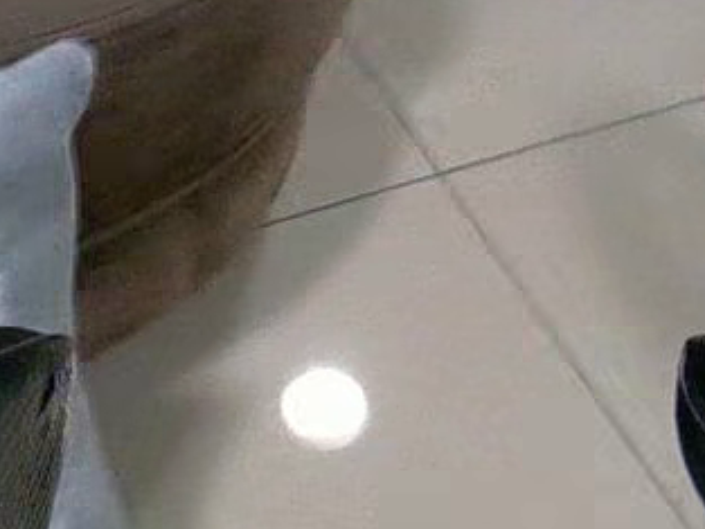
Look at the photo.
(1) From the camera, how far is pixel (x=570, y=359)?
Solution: About 71.0 centimeters.
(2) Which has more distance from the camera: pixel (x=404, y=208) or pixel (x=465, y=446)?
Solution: Pixel (x=404, y=208).
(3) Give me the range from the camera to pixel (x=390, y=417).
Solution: About 64.7 centimeters.
